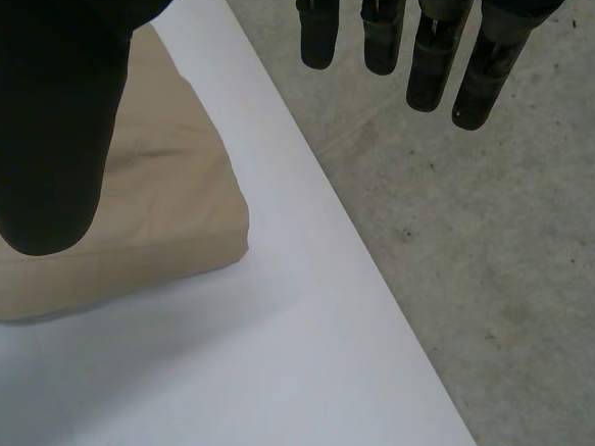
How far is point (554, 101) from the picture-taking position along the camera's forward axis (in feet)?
1.820

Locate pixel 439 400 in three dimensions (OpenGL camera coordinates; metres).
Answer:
(0.227, -0.285, -0.641)

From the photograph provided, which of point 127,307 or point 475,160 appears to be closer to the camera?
point 127,307

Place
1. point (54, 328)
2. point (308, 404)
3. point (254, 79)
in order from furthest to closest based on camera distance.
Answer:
point (254, 79) → point (308, 404) → point (54, 328)

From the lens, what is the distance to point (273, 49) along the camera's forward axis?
78.5cm

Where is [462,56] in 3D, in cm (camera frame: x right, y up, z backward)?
(25.5, 25.7, -61.0)

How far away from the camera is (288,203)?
0.619 m

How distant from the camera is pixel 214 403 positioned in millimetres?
415

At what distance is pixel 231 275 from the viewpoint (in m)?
0.493

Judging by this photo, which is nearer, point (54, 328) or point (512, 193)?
point (54, 328)

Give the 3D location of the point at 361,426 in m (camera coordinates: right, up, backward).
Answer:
(0.084, -0.264, -0.523)

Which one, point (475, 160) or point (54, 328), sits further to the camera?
point (475, 160)

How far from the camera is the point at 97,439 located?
0.339 meters

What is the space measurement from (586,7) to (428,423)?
625 millimetres

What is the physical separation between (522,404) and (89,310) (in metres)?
0.619

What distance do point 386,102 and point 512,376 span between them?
0.480 meters

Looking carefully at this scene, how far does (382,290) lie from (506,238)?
0.210 m

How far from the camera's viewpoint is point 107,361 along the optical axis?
1.205ft

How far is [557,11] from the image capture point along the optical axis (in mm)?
545

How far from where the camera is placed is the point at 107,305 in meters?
0.386

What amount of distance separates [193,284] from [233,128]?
0.878 ft

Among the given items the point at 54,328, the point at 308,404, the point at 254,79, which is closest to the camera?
the point at 54,328

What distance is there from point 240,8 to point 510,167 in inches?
23.82
